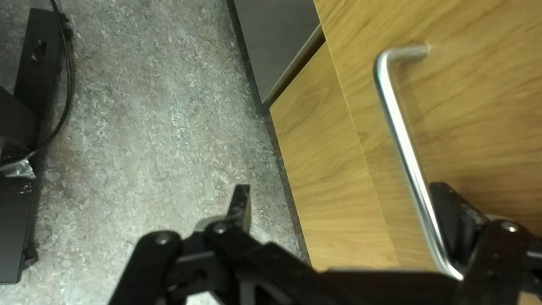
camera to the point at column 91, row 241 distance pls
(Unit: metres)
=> 0.767 m or so.
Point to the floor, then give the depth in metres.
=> column 164, row 118, 0.874 m
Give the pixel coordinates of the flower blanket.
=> This photo doesn't show any flower blanket.
